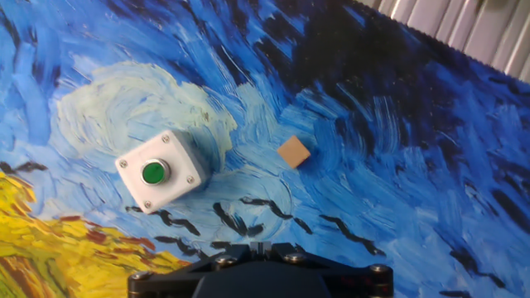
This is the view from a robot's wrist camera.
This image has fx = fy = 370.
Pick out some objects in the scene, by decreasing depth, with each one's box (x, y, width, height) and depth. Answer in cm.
small wooden cube: [277, 136, 34, 33]; 44.7 cm
white button box: [115, 130, 92, 84]; 39.3 cm

